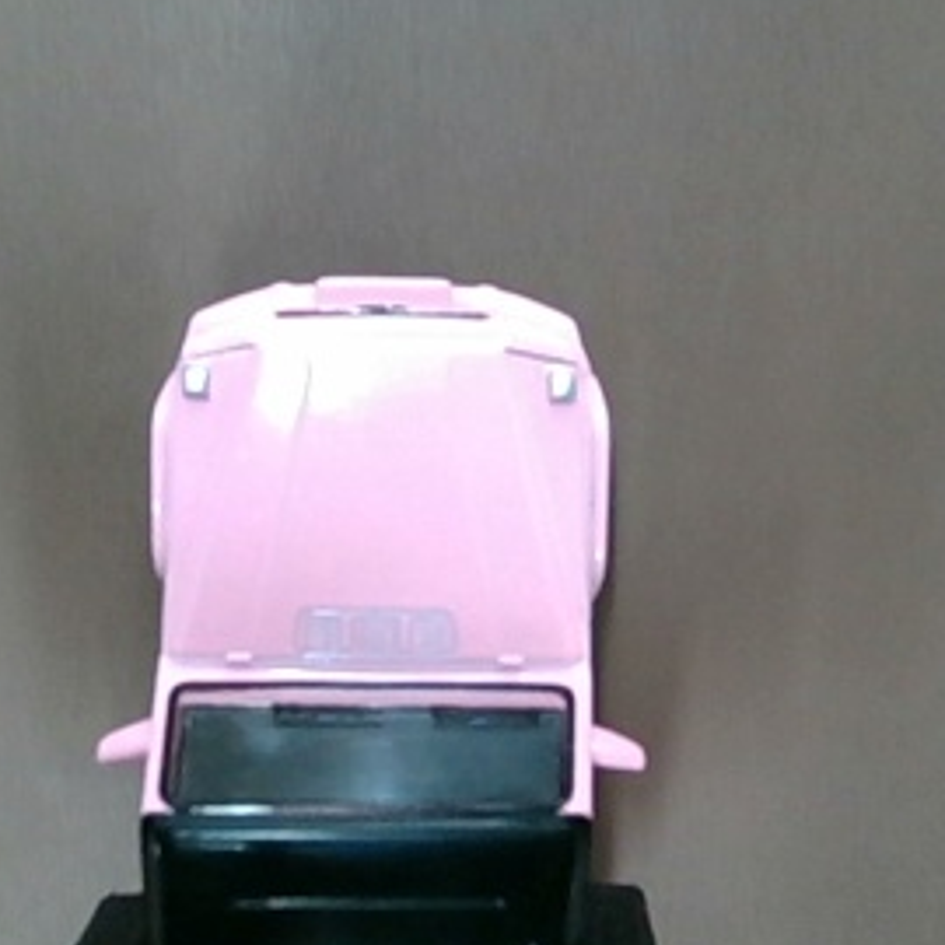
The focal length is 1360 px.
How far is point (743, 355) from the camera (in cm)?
17.3
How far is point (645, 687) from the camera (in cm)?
17.7
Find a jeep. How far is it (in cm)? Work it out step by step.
Location: (379, 558)
Opposite edges: (371, 278), (371, 810)
Apparent span = 810 - 278 = 532 px
True span ~ 5.7 cm
Distance = focal length * true span / apparent span = 1360 * 5.7 / 532 = 14.6 cm
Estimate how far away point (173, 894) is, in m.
0.13
